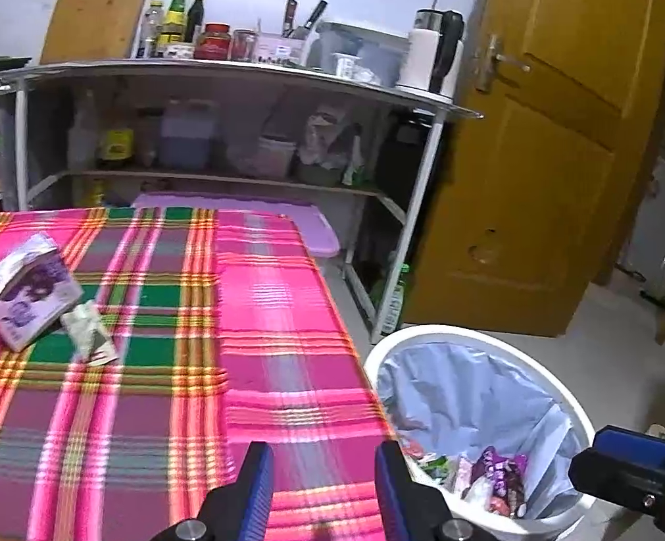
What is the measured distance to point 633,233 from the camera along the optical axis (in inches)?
96.26

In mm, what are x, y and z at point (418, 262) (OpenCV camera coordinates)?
(266, -28, 1250)

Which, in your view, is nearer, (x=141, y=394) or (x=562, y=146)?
(x=141, y=394)

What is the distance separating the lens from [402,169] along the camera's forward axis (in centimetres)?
123.5

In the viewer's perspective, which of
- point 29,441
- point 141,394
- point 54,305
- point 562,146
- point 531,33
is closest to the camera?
point 29,441

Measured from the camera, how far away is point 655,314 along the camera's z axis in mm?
2407

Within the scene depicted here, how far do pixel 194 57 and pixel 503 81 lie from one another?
34.58 inches

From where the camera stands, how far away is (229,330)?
298mm

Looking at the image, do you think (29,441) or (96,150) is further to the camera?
(96,150)

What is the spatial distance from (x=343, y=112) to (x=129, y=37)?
0.706m

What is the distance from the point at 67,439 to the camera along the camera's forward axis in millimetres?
175

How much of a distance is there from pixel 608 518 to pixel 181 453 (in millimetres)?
1128

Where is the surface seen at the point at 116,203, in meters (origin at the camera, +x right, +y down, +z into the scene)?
(-0.684, -0.241, 1.162)

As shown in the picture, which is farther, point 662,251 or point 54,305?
point 662,251

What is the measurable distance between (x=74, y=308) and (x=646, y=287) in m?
3.674

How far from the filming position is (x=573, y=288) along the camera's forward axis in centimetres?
144.6

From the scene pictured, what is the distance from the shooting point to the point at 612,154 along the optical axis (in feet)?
3.875

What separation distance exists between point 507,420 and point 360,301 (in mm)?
976

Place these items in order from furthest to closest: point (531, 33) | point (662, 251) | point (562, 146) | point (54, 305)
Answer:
point (662, 251), point (562, 146), point (531, 33), point (54, 305)

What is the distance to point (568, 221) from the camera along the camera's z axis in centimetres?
128.7

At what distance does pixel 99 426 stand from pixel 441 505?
19.6 centimetres

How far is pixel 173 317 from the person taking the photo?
299mm

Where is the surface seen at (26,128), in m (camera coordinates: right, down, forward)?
(-0.719, -0.387, 0.725)
